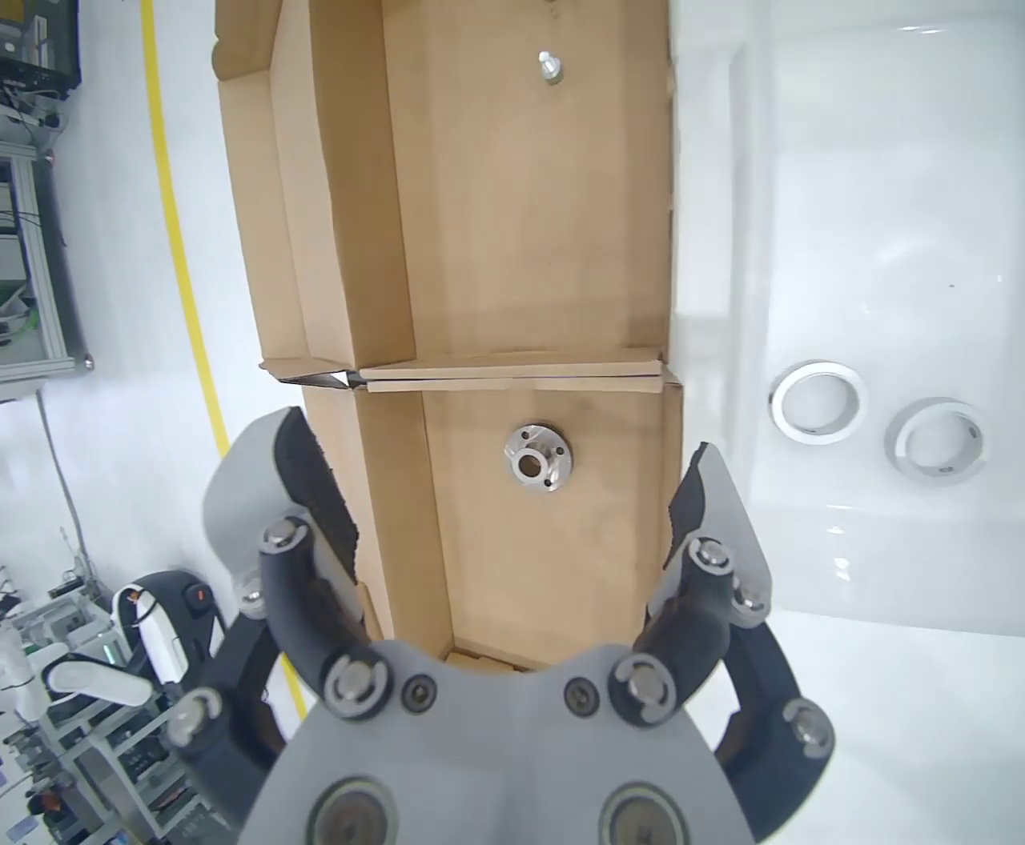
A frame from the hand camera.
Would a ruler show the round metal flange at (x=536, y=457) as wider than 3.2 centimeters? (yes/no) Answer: yes
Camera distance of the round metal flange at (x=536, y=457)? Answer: approx. 28.9 centimeters
